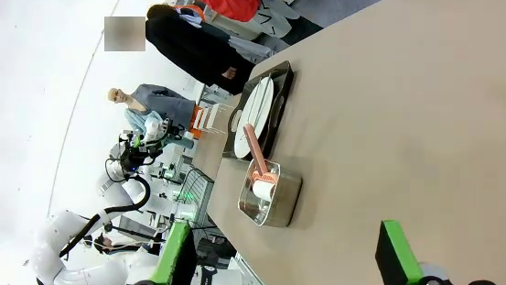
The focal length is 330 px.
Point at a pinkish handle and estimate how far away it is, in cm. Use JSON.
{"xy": [249, 130], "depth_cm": 65.7}
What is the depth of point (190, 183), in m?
2.713
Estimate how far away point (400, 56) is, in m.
0.484
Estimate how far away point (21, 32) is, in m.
3.178
